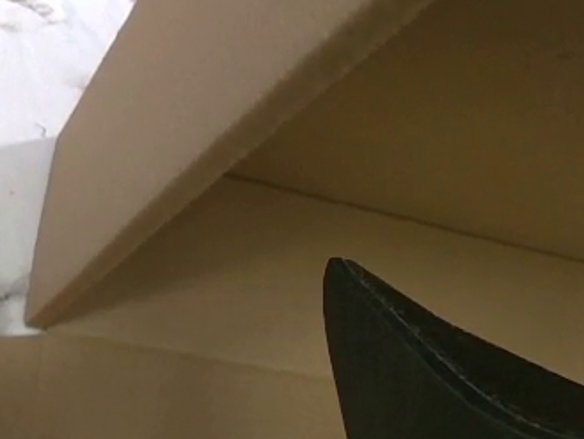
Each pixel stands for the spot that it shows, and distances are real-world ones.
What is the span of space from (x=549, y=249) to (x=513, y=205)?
74mm

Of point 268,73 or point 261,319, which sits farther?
point 261,319

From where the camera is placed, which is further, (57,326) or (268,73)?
(57,326)

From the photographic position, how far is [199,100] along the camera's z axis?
0.370 feet

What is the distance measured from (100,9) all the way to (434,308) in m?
0.152

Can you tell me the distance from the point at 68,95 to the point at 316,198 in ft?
0.293

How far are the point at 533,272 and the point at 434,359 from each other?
0.711ft

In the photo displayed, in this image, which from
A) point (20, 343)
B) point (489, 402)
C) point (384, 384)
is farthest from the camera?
point (20, 343)

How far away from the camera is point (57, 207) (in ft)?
0.654

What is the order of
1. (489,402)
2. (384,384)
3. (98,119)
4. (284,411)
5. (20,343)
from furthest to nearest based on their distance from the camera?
1. (284,411)
2. (20,343)
3. (98,119)
4. (384,384)
5. (489,402)

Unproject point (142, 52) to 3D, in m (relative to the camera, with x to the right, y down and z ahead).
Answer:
(-0.030, -0.034, 0.152)

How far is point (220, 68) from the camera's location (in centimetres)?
10.7

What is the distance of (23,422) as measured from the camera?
0.197 metres

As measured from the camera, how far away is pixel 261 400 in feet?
0.774

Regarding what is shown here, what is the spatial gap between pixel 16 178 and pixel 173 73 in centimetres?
10.8

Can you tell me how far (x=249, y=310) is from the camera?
0.243 m

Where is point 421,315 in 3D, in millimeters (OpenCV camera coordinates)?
(18, 14, 119)

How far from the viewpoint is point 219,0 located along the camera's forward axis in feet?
0.376

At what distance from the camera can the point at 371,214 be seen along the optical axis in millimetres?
273

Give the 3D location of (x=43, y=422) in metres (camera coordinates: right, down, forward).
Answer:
(-0.066, 0.054, 0.200)

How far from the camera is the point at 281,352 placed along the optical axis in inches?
9.63

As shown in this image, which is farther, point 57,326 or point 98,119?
point 57,326

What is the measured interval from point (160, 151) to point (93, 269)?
4.1 centimetres
